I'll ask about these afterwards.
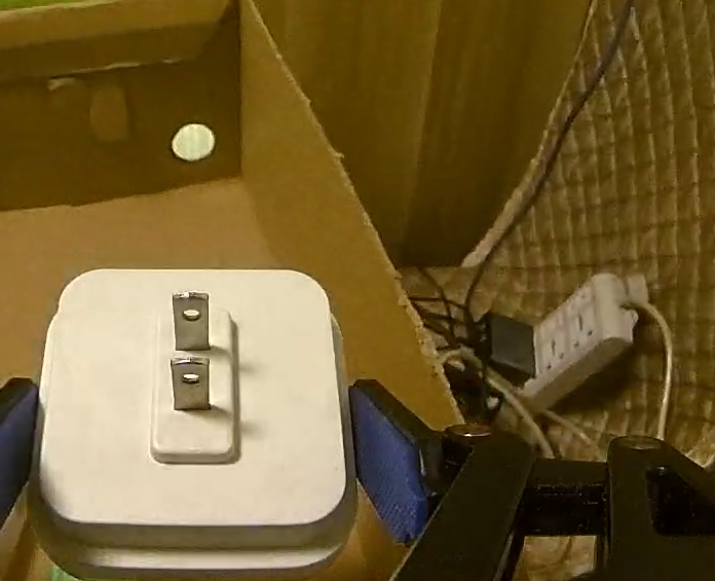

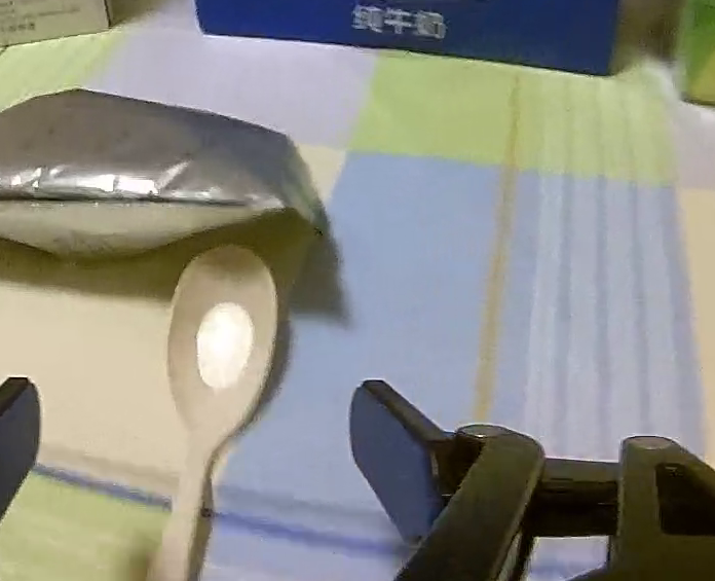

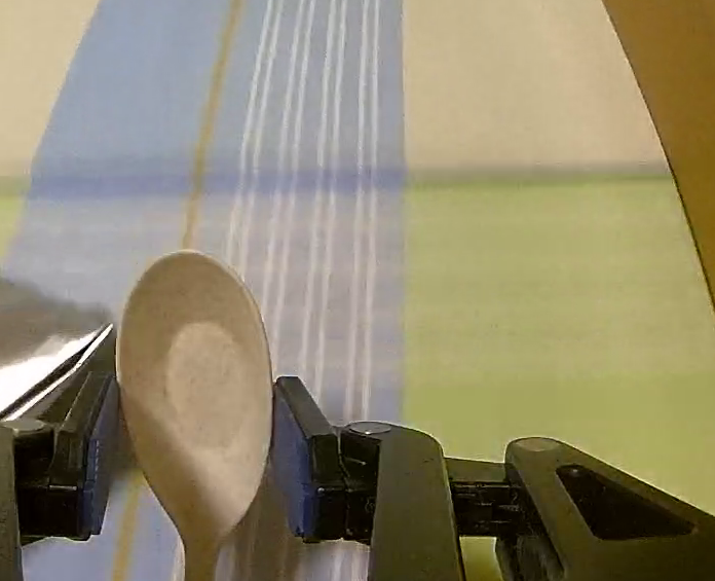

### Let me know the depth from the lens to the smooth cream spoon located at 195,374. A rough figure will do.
15 cm

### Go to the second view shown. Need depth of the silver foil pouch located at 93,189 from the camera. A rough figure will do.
23 cm

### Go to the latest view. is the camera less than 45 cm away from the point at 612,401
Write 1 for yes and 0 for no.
1

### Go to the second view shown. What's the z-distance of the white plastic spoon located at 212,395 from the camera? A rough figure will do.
24 cm

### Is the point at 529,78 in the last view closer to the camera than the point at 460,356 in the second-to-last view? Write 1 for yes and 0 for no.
0

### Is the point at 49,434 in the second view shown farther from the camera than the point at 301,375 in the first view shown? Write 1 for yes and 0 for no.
1

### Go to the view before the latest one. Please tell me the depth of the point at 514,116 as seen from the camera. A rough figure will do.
35 cm

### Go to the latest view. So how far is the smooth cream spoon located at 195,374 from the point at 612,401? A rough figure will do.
13 cm

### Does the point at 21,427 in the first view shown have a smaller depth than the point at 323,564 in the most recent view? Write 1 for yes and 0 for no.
1

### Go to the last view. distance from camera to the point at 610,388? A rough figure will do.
23 cm

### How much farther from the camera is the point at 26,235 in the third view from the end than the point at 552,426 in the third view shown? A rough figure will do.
19 cm

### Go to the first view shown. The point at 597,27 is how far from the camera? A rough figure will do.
73 cm

